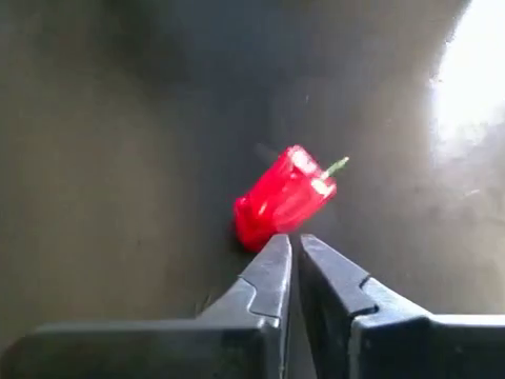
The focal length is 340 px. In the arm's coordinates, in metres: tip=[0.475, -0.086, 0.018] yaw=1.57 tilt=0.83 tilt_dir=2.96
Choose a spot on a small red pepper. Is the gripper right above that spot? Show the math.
Small red pepper: at (285, 198)
Going straight down, the gripper lands at: (285, 262)
Offset right in the picture ≈ -0.006 m
Offset up in the picture ≈ 0.015 m
Picture right, in the arm's axes = (cos(yaw), sin(yaw)) = (cos(1.57), sin(1.57)) = (0.001, 1.000)
Picture up, in the arm's axes = (-sin(yaw), cos(yaw)) = (-1.000, 0.001)
Move = offset right × picture right + offset up × picture up = -0.006 × (0.001, 1.000) + 0.015 × (-1.000, 0.001) = (-0.015, -0.006) m
Target = tip + move = (0.475, -0.086) + (-0.015, -0.006) = (0.460, -0.092) m
Length of the move = √((-0.015)² + (-0.006)²) = 0.016 m
Lined up (within 0.02 m)? 0.016 < 0.02, so yes
